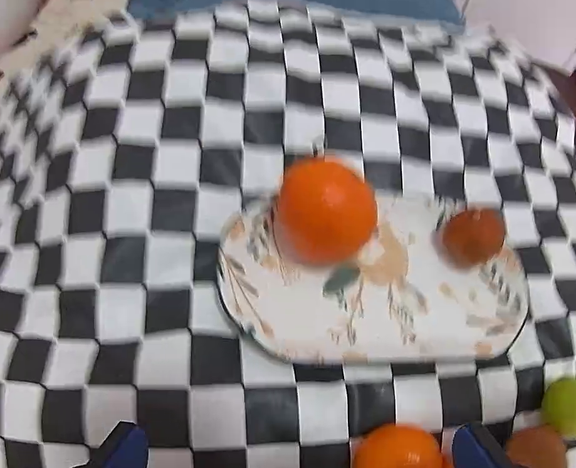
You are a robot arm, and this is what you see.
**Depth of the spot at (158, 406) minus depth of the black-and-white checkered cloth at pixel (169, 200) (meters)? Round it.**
-0.08 m

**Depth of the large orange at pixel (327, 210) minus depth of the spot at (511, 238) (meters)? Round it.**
-0.07 m

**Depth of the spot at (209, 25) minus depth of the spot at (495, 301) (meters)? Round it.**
0.06 m

